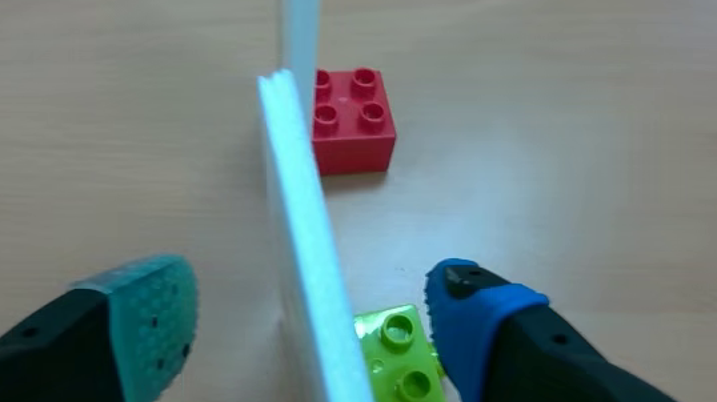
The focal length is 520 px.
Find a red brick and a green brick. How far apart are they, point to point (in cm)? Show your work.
Red brick: at (352, 119), depth ~ 18.1 cm
Green brick: at (401, 364), depth ~ 15.5 cm
Offset across the image ~ 8.2 cm
Depth offset = 18.1 - 15.5 = 2.6 cm
Straight-line distance = sqrt(offset across the image**2 + depth offset**2) = sqrt(8.2**2 + 2.6**2) = 8.6 cm
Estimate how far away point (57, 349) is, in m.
0.091
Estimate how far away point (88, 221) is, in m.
0.184
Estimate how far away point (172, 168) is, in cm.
19.6
